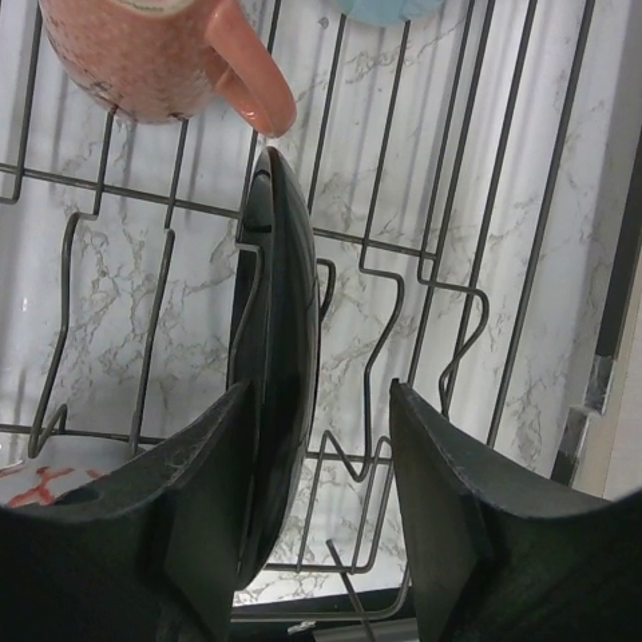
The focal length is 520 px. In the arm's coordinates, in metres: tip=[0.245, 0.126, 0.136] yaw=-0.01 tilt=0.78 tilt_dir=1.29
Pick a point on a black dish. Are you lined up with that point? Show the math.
Black dish: at (280, 335)
Spot straight below the gripper: (261, 334)
Offset right in the picture ≈ -0.014 m, after correcting for the viewing angle (in raw pixels, the point is right of the landing spot)
Offset up in the picture ≈ 0.020 m
Picture right, in the arm's axes = (cos(yaw), sin(yaw)) = (cos(-0.01), sin(-0.01)) = (1.000, -0.010)
Picture up, in the arm's axes = (-sin(yaw), cos(yaw)) = (0.010, 1.000)
Move = offset right × picture right + offset up × picture up = -0.014 × (1.000, -0.010) + 0.020 × (0.010, 1.000) = (-0.014, 0.020) m
Goal = tip + move = (0.245, 0.126) + (-0.014, 0.020) = (0.231, 0.146) m
Distance to move = √((-0.014)² + 0.020²) = 0.024 m
Lined up (within 0.02 m)? 0.024 ≥ 0.02, so no
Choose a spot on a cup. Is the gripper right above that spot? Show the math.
Cup: at (150, 54)
Spot straight below the gripper: (261, 334)
Offset right in the picture ≈ -0.044 m
Offset up in the picture ≈ 0.100 m
Picture right, in the arm's axes = (cos(yaw), sin(yaw)) = (cos(-0.01), sin(-0.01)) = (1.000, -0.010)
Picture up, in the arm's axes = (-sin(yaw), cos(yaw)) = (0.010, 1.000)
Move = offset right × picture right + offset up × picture up = -0.044 × (1.000, -0.010) + 0.100 × (0.010, 1.000) = (-0.043, 0.100) m
Goal = tip + move = (0.245, 0.126) + (-0.043, 0.100) = (0.202, 0.226) m
Distance to move = √((-0.043)² + 0.100²) = 0.109 m
Lined up (within 0.02 m)? 0.109 ≥ 0.02, so no
